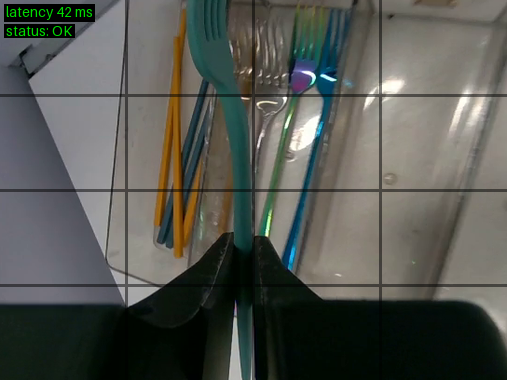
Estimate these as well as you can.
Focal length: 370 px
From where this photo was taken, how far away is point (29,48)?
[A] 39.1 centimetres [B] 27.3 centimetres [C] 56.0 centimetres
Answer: [A]
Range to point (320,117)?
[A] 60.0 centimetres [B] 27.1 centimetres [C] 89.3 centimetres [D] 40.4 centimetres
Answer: [B]
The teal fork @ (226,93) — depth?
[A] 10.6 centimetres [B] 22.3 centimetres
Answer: [A]
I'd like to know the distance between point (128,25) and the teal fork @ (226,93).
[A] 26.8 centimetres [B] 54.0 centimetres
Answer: [A]
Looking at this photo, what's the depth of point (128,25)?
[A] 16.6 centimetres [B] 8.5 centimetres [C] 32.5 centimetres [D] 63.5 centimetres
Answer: [C]
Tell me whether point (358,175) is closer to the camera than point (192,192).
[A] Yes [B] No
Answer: [A]
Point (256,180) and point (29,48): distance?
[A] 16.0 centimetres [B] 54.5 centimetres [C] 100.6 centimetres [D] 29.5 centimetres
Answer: [D]
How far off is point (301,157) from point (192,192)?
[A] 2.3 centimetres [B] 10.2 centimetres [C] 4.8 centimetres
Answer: [B]
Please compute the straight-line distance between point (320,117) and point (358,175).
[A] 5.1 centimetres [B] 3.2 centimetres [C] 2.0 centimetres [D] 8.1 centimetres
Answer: [A]
